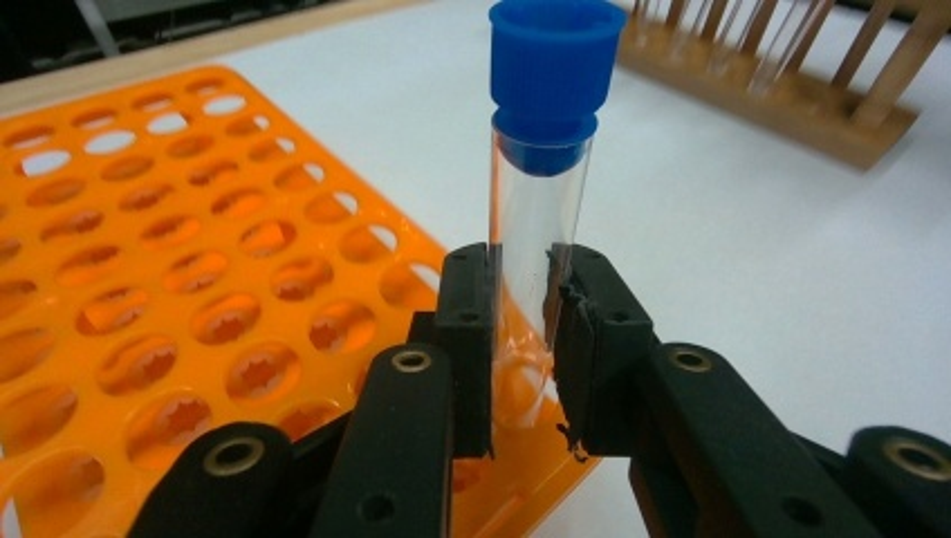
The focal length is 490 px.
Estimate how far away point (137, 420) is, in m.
0.11
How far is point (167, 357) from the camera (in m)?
0.12
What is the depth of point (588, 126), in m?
0.06
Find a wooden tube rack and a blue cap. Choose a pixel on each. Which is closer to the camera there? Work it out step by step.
Wooden tube rack: at (851, 122), depth ≈ 27.2 cm
Blue cap: at (552, 34), depth ≈ 5.3 cm
Compare the depths: 5.3 < 27.2
Answer: blue cap
